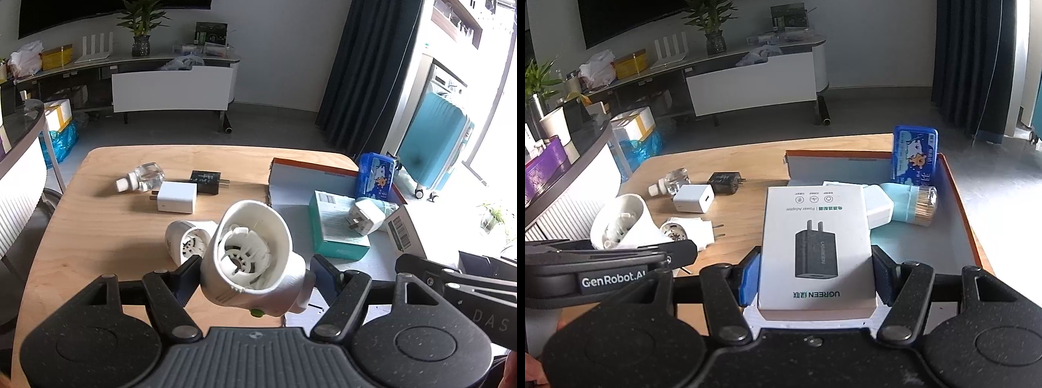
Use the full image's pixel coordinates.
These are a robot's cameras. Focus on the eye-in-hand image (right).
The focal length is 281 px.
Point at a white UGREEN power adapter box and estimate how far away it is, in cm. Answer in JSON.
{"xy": [817, 245], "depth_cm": 12.2}
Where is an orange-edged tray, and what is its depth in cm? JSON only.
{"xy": [956, 222], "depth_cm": 27.7}
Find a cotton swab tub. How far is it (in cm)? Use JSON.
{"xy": [918, 205], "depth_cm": 29.3}
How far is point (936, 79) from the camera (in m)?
1.427
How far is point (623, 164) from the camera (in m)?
0.750
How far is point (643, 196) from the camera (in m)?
0.420
